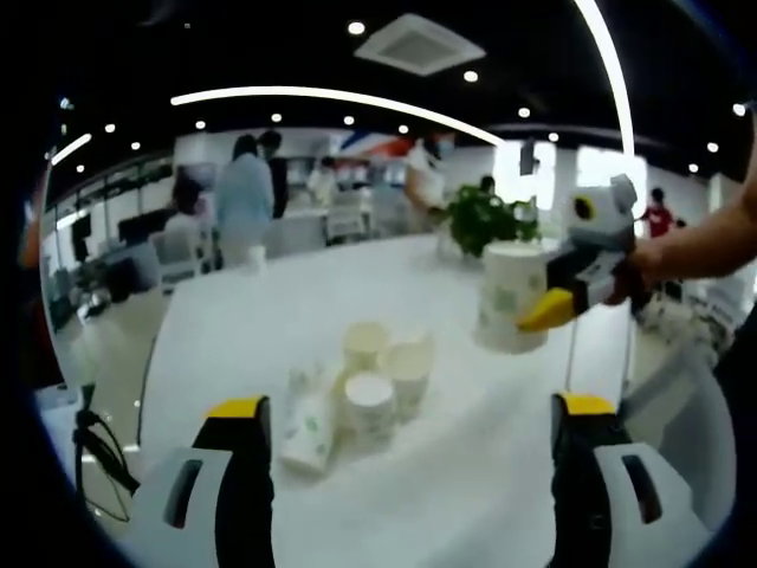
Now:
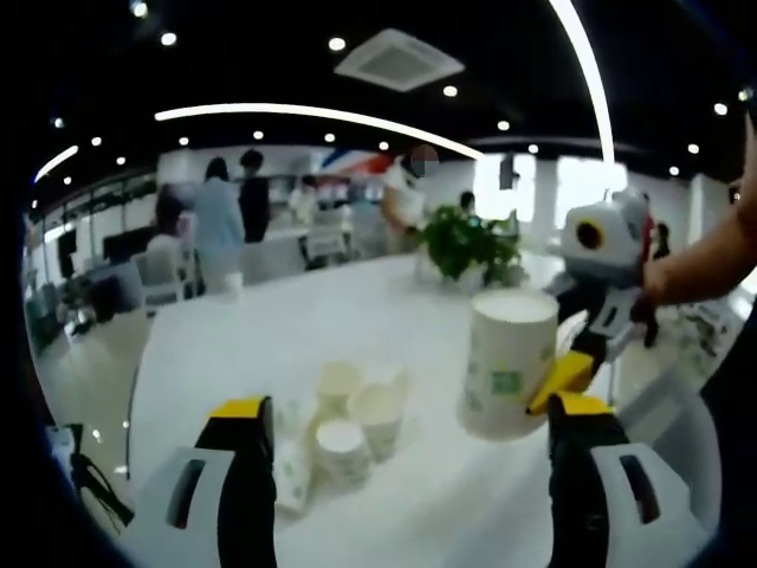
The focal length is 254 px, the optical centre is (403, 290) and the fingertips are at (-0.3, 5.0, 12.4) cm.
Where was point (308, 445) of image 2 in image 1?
[335, 399]
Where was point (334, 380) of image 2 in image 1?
[361, 339]
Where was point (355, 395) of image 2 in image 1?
[383, 353]
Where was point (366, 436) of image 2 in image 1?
[395, 390]
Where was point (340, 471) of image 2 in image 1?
[365, 427]
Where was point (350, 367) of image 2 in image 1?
[377, 327]
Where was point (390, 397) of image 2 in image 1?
[417, 358]
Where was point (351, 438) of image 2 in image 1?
[381, 391]
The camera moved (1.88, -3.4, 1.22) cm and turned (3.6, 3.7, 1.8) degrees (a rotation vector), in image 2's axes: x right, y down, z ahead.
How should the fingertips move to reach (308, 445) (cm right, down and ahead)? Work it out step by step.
Same point in image 1: (335, 399)
Lens distortion: too large to triangulate
Depth ≈ 24.5 cm
Right of the camera ≈ -11.4 cm
Down from the camera ≈ 18.5 cm
From the fingertips = (right, down, depth) - fingertips = (-11.4, 18.5, 24.5) - (-0.3, 5.0, 12.4) = (-11.1, 13.5, 12.1) cm
If I closed now, would that point be between the fingertips? no
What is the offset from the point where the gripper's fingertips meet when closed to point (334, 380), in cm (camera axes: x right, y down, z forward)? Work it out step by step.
Same point in image 1: (361, 339)
Lens distortion: too large to triangulate
Depth ≈ 32.9 cm
Right of the camera ≈ -9.7 cm
Down from the camera ≈ 12.6 cm
From the fingertips = (right, down, depth) - fingertips = (-9.7, 12.6, 32.9) - (-0.3, 5.0, 12.4) = (-9.4, 7.6, 20.5) cm
If I closed now, would that point be between the fingertips? no
